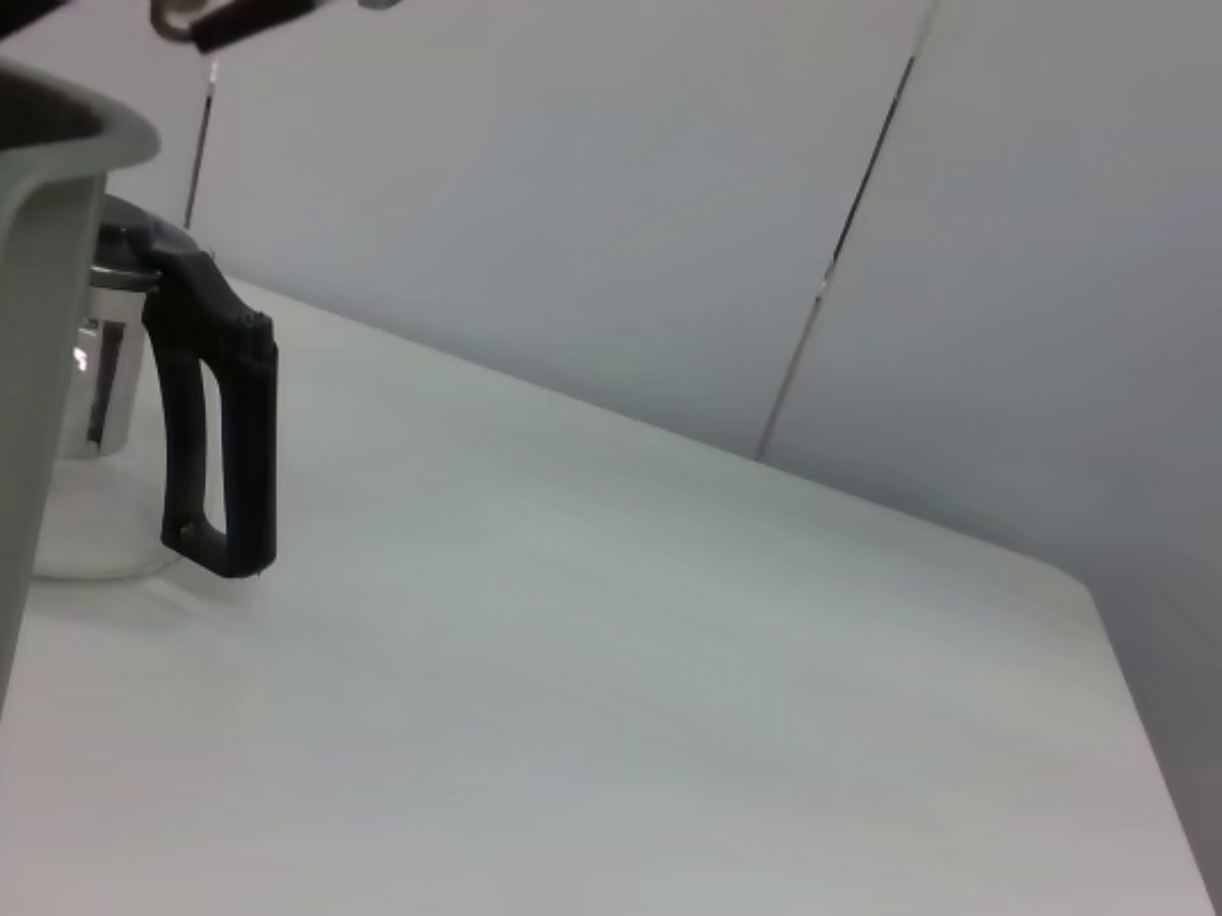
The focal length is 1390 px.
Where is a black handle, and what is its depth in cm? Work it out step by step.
Pixel: (199, 325)
Opposite edges: (199, 249), (234, 576)
Span in the image = √((234 - 199)² + (576 - 249)²) = 329 px
Physical span ≈ 11.0 cm
Distance = focal length × physical span / span in the image = 1390 × 11.0 / 329 = 46.5 cm
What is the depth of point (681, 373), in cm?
85.4
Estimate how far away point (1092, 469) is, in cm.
81.5
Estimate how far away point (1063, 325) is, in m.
0.79
